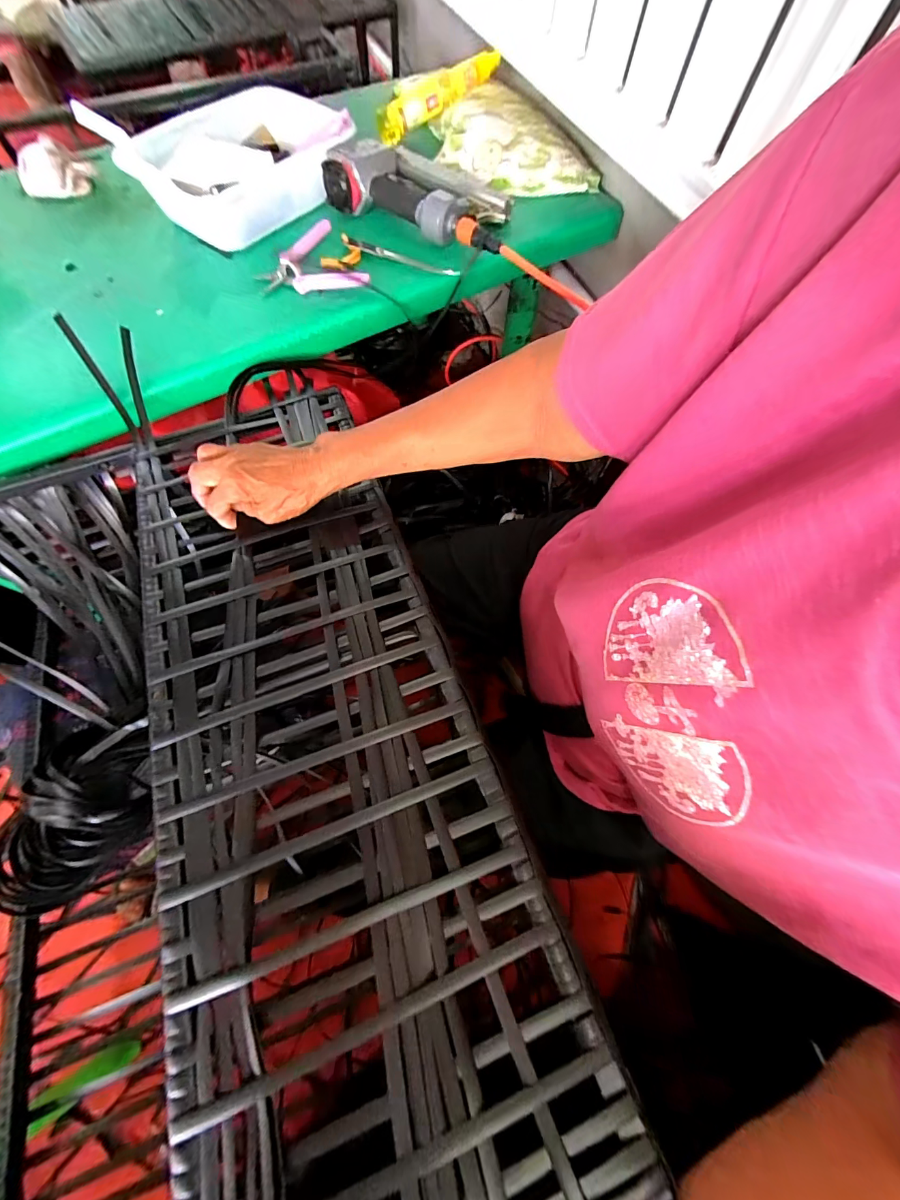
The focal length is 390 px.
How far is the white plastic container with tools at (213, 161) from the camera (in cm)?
53.6
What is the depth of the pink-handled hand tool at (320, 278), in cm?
51.9
